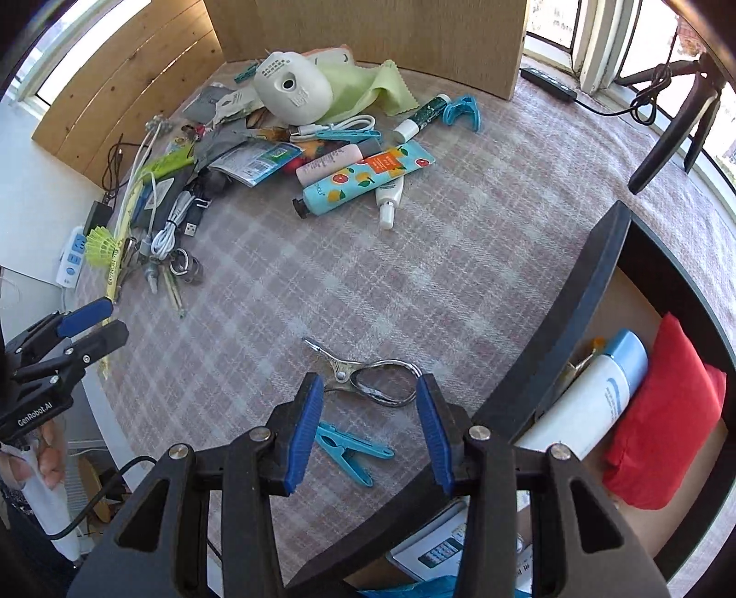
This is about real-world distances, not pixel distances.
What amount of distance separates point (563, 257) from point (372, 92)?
0.644 feet

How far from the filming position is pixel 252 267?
214 millimetres

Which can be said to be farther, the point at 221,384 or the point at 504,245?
the point at 221,384

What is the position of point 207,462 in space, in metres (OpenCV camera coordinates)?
(-0.048, 0.046, 0.065)

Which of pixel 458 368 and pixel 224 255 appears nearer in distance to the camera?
pixel 458 368

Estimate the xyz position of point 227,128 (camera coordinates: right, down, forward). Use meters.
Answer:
(-0.156, -0.197, 0.239)

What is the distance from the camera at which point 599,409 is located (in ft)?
0.346

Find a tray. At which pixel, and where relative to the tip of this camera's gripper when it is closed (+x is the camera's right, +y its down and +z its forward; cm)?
[594,299], offset (11.4, -4.0, -1.8)

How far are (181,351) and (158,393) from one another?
59 mm

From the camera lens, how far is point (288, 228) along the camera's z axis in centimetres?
21.4

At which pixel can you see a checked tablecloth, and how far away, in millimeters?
(460, 258), 179 millimeters

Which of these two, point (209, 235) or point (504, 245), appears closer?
point (504, 245)

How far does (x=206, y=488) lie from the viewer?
61 millimetres

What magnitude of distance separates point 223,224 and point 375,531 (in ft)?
0.887

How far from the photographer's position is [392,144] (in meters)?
0.211

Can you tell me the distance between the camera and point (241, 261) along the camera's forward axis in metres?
0.219

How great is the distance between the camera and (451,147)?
19.8cm

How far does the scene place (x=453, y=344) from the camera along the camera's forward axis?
0.169m

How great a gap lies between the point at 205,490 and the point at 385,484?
130mm
